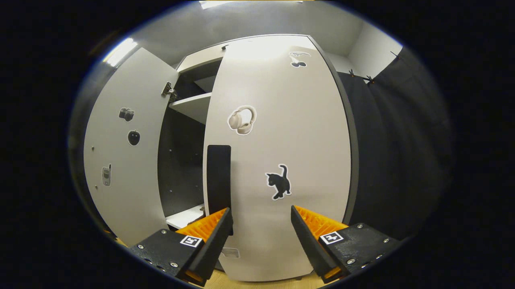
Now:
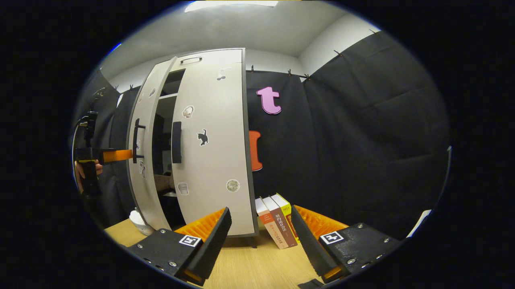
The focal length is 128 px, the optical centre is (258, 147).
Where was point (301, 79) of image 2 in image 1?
[365, 82]
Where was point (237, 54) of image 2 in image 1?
[305, 40]
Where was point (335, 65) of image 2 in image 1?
[398, 68]
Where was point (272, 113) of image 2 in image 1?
hidden
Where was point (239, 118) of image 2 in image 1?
[347, 143]
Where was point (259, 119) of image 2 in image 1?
hidden
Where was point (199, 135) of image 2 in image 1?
[271, 174]
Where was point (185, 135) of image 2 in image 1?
[241, 172]
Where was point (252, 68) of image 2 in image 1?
hidden
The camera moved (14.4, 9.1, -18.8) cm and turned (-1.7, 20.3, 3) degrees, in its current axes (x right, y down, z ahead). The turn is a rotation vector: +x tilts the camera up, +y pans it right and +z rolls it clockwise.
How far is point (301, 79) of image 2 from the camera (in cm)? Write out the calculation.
In image 1: (365, 82)
Lens distortion: too large to triangulate
Depth by eye ≈ 110.7 cm
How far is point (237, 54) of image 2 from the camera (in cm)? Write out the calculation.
In image 1: (305, 40)
Lens distortion: too large to triangulate
Depth by eye ≈ 47.5 cm
